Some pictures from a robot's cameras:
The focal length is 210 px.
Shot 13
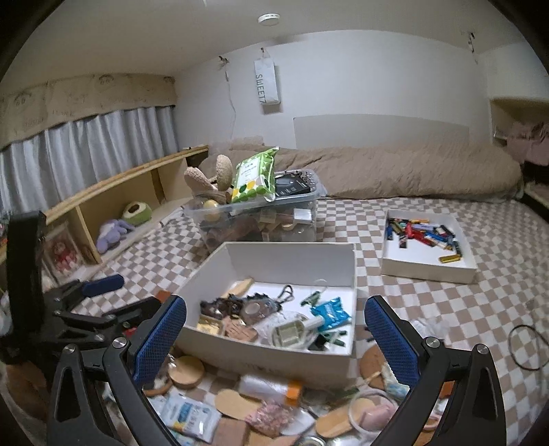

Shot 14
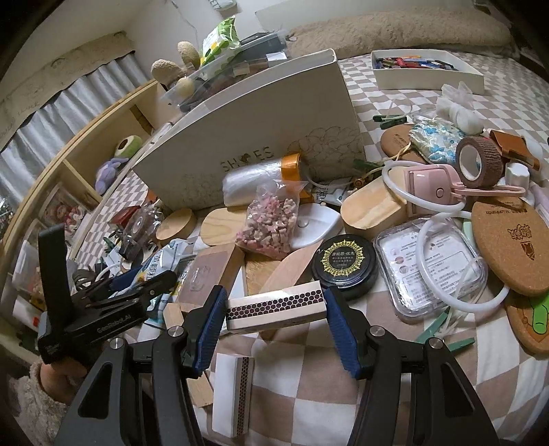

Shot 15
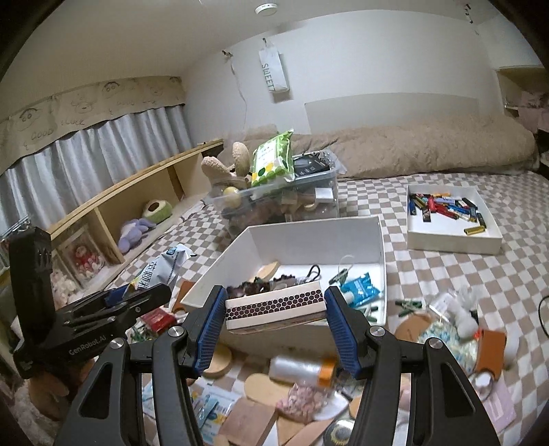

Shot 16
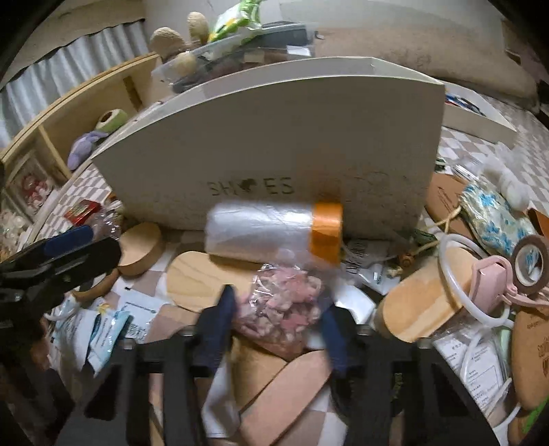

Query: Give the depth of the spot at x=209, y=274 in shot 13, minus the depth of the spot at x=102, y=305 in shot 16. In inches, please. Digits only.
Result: 12.1
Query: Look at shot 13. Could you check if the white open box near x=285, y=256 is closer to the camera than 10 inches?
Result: No.
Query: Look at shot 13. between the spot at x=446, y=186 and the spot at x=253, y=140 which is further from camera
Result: spot at x=253, y=140
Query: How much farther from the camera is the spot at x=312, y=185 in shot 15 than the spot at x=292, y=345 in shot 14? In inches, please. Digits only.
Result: 15.5
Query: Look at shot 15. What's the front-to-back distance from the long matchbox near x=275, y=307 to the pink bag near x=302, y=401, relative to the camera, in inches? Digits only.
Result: 4.0
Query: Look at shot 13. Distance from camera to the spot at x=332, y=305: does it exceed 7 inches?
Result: Yes.
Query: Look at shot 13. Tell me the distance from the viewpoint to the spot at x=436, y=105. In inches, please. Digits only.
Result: 32.2
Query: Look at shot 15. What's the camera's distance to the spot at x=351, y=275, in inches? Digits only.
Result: 16.9
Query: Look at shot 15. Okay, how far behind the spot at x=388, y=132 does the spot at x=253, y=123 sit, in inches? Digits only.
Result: 15.7
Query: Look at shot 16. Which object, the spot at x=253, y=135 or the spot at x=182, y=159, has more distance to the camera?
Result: spot at x=182, y=159
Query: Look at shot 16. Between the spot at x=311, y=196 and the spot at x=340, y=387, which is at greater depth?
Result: spot at x=311, y=196
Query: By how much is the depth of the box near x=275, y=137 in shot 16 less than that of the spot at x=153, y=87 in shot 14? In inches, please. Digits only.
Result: 28.0
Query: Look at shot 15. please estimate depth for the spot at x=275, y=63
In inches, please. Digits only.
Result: 35.6
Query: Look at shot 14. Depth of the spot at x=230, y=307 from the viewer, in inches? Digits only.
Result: 4.4
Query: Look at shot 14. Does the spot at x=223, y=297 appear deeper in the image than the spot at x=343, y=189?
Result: No.
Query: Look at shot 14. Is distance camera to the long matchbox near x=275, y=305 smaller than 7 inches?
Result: Yes.
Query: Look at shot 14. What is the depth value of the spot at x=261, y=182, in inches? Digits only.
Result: 7.4
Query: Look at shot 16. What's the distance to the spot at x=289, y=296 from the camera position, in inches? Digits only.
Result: 4.2
